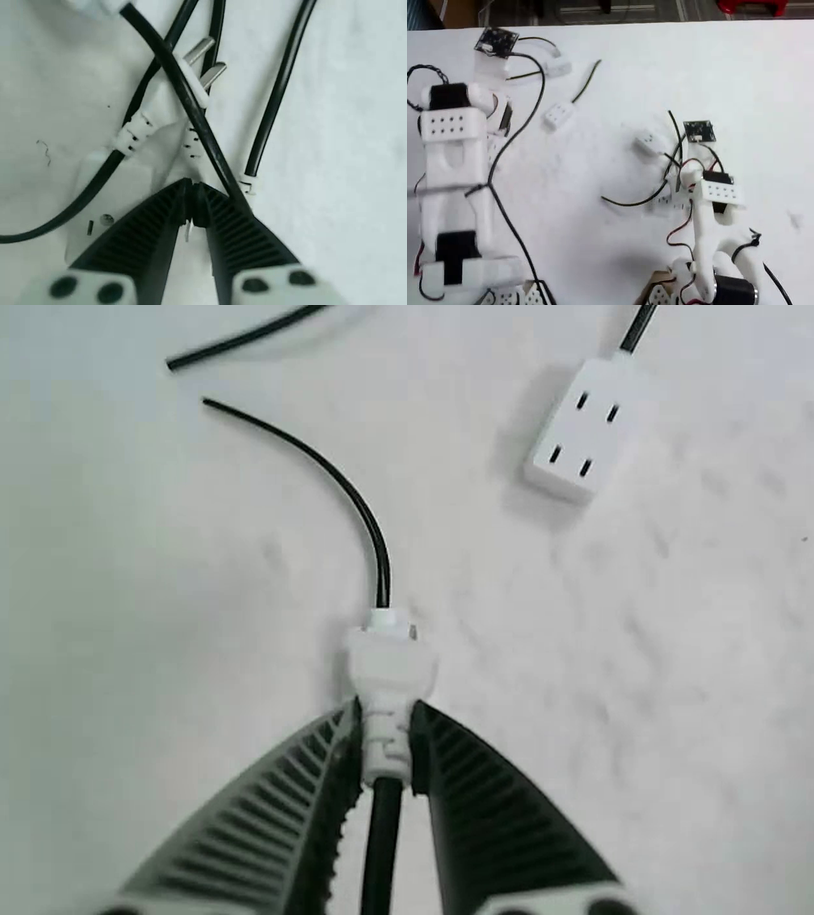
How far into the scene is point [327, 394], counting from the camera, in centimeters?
around 25.1 centimeters
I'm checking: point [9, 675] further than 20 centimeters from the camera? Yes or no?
yes
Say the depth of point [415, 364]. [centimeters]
around 24.4 centimeters
